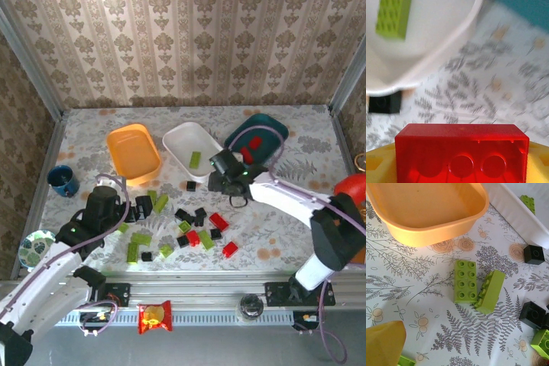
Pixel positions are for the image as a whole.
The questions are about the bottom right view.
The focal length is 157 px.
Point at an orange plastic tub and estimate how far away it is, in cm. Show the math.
Pixel: (430, 234)
Edges: (374, 210), (486, 210)
Size in the image = 486 - 374 = 112 px
Actual size: about 14.6 cm
Depth = focal length * actual size / size in the image = 157 * 14.6 / 112 = 20.5 cm
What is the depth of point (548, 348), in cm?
23.2
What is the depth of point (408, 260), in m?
0.236
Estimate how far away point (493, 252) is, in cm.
29.2
